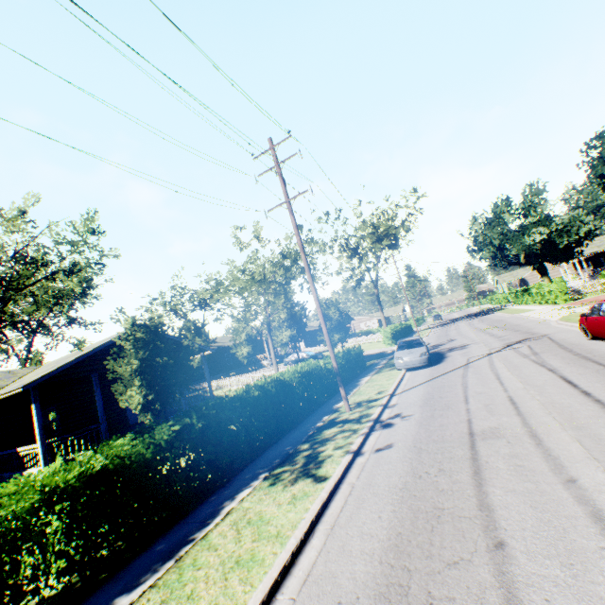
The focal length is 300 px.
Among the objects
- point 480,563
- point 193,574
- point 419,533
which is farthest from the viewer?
point 193,574

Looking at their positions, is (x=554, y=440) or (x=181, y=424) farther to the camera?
(x=181, y=424)

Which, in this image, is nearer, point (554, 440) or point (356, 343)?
point (554, 440)

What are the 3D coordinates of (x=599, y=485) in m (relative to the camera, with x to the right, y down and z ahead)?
(4.14, 2.55, 4.21)

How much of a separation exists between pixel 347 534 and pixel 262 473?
3.75m

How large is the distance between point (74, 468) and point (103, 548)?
1.50 m

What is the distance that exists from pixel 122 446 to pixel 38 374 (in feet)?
39.3

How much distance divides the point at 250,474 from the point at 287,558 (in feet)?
13.1

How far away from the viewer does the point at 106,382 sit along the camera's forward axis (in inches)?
800

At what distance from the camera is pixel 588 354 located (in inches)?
419

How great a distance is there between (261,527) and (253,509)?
820mm

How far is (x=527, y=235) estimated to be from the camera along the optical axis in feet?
107

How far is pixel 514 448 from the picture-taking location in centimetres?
581

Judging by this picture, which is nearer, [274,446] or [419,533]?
[419,533]

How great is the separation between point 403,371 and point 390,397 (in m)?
5.11

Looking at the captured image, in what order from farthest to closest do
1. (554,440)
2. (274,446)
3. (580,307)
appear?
(580,307) > (274,446) > (554,440)

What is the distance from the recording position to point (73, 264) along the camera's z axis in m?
9.37

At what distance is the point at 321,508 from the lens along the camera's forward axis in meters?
5.56

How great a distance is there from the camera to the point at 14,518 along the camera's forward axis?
14.9 feet

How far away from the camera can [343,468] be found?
6832 millimetres

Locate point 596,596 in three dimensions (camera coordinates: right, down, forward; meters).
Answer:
(2.75, 2.75, 2.83)

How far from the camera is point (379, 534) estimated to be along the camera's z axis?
4.52m

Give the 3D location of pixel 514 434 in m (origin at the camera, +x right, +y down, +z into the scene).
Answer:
(4.47, 2.78, 6.38)
